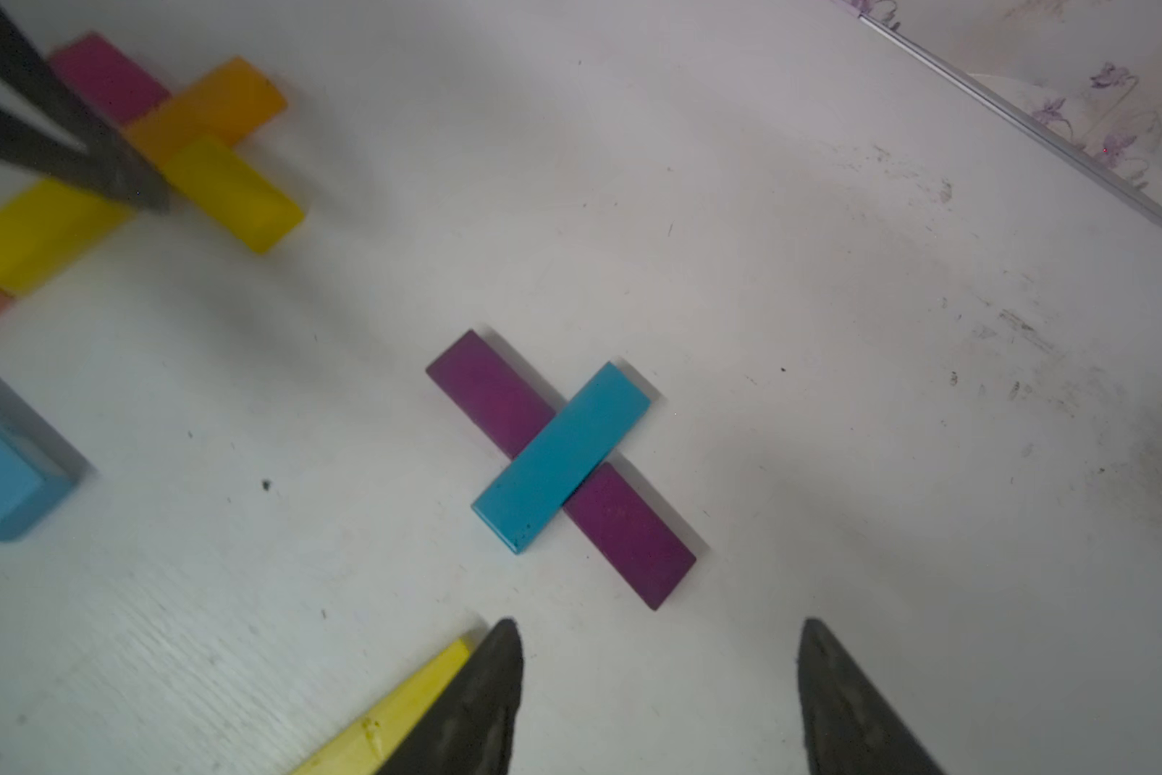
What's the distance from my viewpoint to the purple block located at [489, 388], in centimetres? From where the picture was taken, the purple block located at [489, 388] is about 24 centimetres away.
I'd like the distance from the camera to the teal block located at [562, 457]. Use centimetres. The distance between the lens and the teal block located at [562, 457] is 23 centimetres.
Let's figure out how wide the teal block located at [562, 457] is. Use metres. The true width of the teal block located at [562, 457] is 0.03 metres.
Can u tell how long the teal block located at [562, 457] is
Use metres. At its longest, the teal block located at [562, 457] measures roughly 0.09 metres.
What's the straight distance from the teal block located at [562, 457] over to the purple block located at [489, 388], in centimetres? The 3D distance between the teal block located at [562, 457] and the purple block located at [489, 388] comes to 5 centimetres.
